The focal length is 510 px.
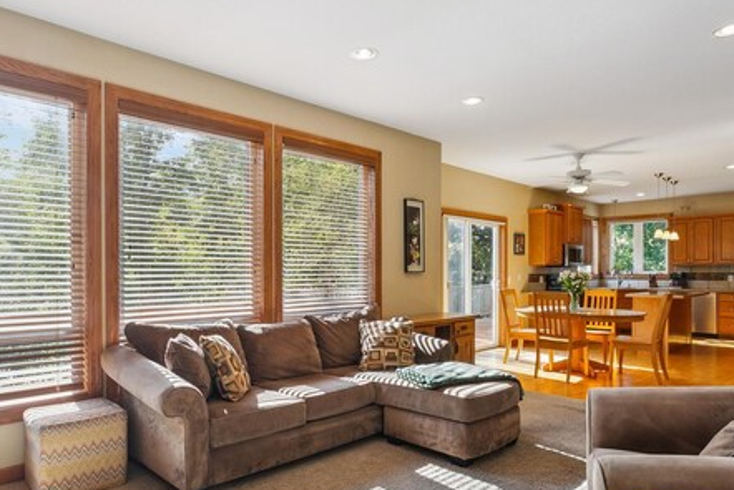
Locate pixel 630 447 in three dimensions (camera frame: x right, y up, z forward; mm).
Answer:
(1079, -837, 2106)

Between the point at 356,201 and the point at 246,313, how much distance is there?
165 centimetres

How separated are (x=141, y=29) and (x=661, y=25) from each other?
124 inches

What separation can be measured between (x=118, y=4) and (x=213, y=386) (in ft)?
7.47

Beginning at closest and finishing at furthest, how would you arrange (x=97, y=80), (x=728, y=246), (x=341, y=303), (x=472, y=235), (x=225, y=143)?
(x=97, y=80) < (x=225, y=143) < (x=341, y=303) < (x=472, y=235) < (x=728, y=246)

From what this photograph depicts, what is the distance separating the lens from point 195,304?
371 centimetres

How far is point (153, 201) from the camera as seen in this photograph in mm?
3515

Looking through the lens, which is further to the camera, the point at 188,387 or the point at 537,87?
the point at 537,87

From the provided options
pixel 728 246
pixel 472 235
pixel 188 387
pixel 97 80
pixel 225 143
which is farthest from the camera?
pixel 728 246

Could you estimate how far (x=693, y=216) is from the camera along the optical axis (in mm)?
9651

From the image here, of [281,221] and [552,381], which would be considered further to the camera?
[552,381]

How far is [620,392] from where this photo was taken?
88.1 inches

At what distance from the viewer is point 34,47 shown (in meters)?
3.00

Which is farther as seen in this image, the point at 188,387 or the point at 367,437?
the point at 367,437

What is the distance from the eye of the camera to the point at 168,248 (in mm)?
3575

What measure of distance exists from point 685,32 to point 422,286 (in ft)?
10.7

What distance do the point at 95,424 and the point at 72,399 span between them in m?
0.48

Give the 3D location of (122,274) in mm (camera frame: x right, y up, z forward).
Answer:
(-1636, -202, 3307)

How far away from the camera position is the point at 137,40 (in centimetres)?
333

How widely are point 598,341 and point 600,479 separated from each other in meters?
4.98

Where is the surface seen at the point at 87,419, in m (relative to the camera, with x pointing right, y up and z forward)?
(-1.52, -0.95, 2.64)

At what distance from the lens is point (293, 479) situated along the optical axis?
9.40 feet

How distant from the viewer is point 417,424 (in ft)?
10.9
